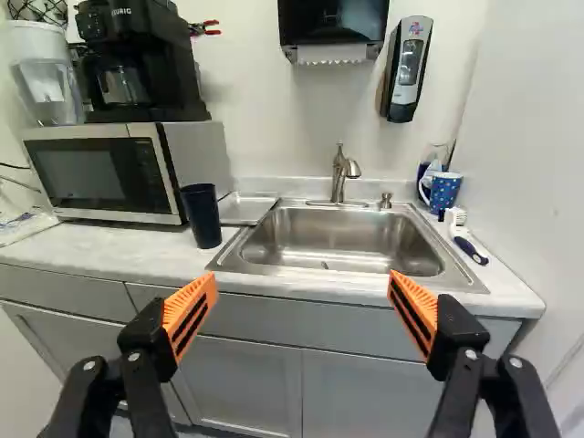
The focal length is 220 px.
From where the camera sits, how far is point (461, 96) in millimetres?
747

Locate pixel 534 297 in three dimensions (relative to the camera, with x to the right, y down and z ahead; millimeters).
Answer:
(464, 132, 417)

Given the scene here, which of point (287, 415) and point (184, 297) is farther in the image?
point (287, 415)

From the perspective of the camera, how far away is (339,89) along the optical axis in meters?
0.81

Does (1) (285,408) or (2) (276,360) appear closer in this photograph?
(2) (276,360)

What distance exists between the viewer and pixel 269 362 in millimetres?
601

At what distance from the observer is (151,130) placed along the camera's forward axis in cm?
54.6

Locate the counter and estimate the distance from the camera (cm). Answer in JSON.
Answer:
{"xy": [101, 251], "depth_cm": 58.6}

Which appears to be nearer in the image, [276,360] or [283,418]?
[276,360]

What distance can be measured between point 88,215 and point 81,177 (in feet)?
0.43

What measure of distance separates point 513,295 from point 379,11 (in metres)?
0.73

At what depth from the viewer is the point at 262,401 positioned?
71.0 centimetres

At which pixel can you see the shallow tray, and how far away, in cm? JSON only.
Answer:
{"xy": [245, 208], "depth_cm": 87.3}

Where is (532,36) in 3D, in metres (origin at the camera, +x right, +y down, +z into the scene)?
(0.517, -0.433, 0.444)

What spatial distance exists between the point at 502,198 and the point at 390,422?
28.42 inches

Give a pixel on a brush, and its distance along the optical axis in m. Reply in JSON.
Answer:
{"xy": [470, 249], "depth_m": 0.545}

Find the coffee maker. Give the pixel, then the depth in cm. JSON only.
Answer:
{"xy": [138, 68], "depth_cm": 61.5}

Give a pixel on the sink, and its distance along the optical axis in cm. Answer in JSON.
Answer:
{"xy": [333, 239], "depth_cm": 89.3}

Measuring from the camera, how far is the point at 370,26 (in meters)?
0.55

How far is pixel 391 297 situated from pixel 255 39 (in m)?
0.98

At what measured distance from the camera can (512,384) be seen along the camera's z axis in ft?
0.30

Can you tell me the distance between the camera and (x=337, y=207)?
0.86m

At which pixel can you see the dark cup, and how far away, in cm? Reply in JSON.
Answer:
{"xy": [202, 218], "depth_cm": 56.4}
